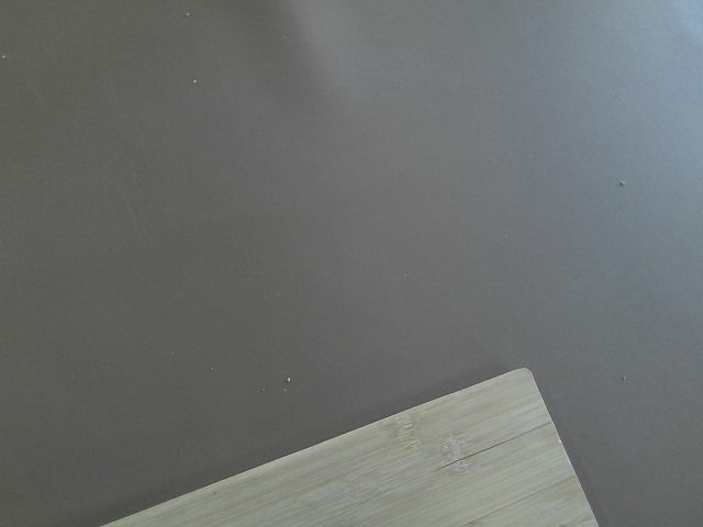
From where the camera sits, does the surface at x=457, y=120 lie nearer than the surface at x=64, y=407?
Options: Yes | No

No

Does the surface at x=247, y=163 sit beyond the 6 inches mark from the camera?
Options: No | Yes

Yes

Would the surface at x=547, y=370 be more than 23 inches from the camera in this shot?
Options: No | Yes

No

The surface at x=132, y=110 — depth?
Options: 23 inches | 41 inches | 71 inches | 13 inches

13 inches

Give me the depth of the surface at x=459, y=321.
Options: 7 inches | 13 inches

13 inches

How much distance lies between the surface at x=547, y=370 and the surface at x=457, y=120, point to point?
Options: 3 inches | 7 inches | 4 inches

7 inches

